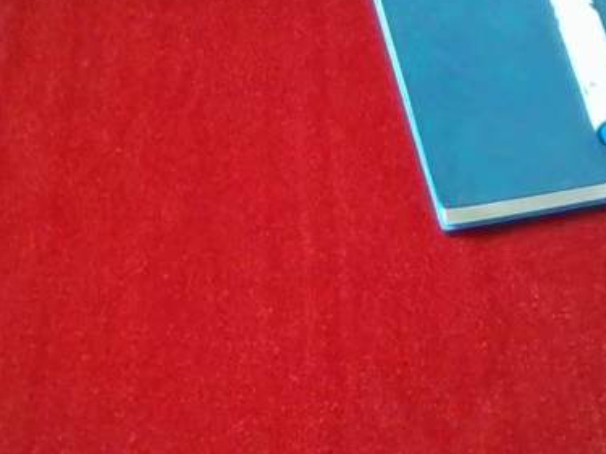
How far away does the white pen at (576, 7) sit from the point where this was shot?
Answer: From where the picture was taken, the white pen at (576, 7) is about 40.1 centimetres away.
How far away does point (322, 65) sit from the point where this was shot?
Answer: From where the picture was taken, point (322, 65) is about 43.1 centimetres away.
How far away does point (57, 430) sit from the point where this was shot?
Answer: From where the picture was taken, point (57, 430) is about 35.5 centimetres away.
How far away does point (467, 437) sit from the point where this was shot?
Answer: From where the picture was taken, point (467, 437) is about 34.7 centimetres away.
